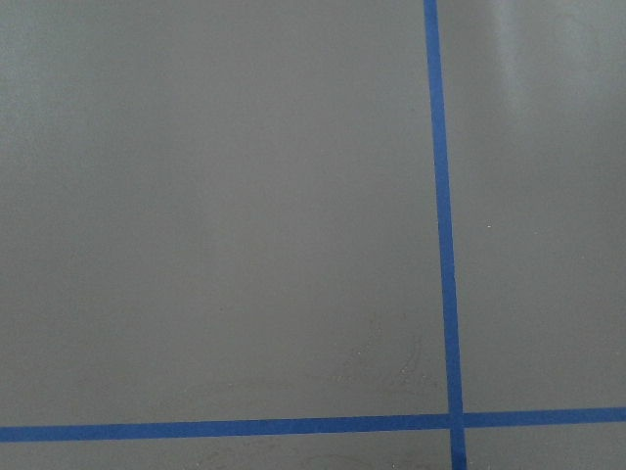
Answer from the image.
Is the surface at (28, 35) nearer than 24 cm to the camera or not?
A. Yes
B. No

B

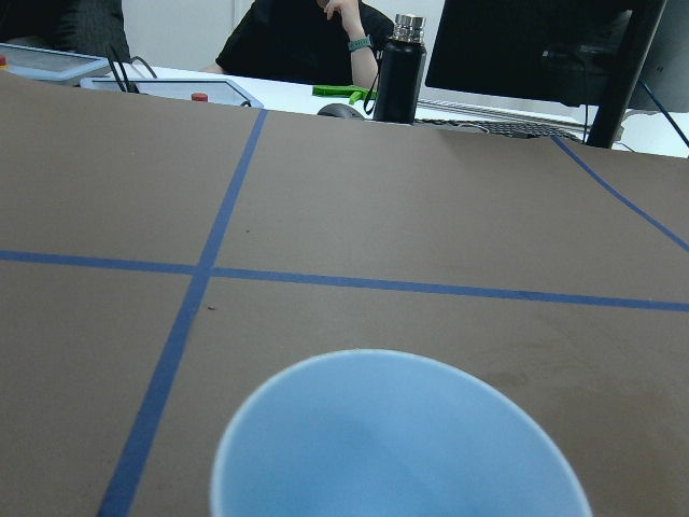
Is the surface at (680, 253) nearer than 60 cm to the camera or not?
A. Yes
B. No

A

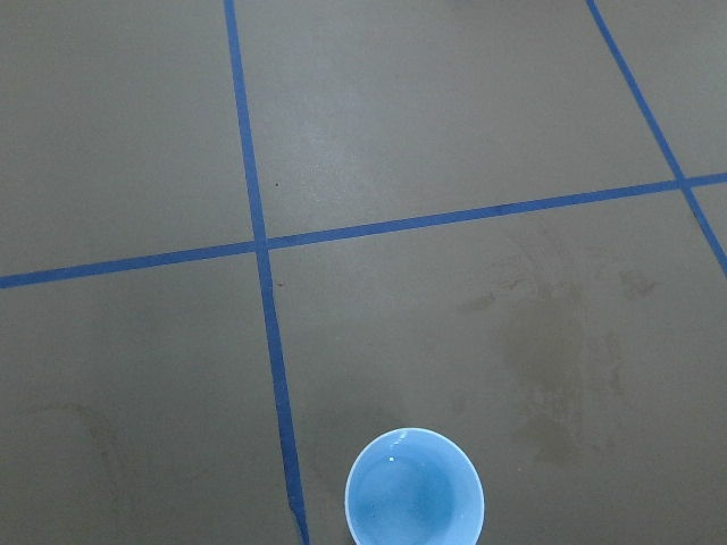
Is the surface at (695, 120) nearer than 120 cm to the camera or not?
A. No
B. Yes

B

